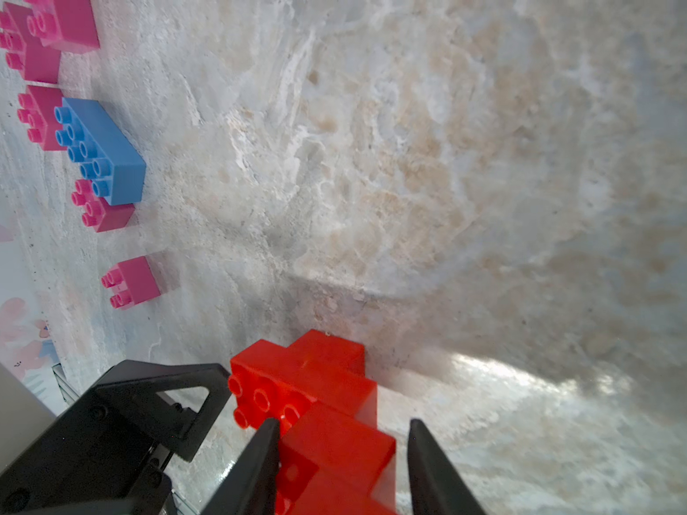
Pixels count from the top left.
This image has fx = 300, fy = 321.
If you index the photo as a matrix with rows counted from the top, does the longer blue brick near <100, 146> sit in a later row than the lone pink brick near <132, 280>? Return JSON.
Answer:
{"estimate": "no"}
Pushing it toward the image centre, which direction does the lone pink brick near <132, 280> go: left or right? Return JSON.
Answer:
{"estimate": "right"}
